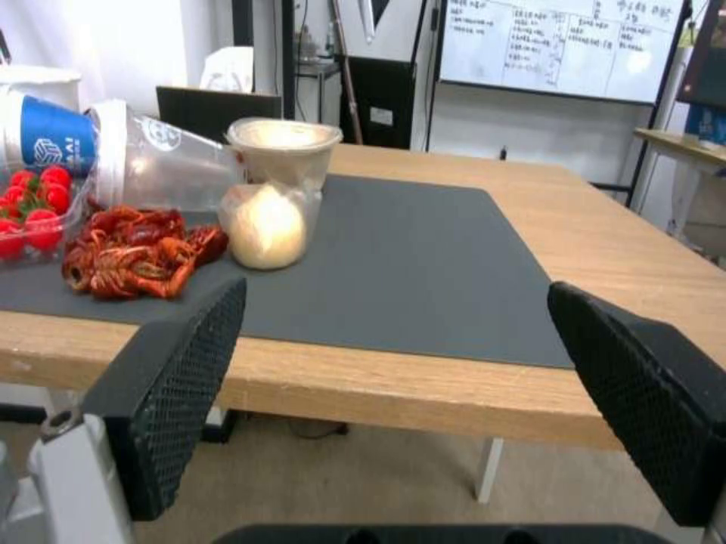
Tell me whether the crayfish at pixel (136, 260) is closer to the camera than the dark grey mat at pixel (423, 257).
yes
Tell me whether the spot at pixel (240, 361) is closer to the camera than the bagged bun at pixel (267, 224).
yes
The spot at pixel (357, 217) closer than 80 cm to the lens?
yes
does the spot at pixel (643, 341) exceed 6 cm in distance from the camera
yes
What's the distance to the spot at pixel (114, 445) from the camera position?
about 0.068 m
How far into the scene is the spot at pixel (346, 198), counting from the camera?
about 0.528 m
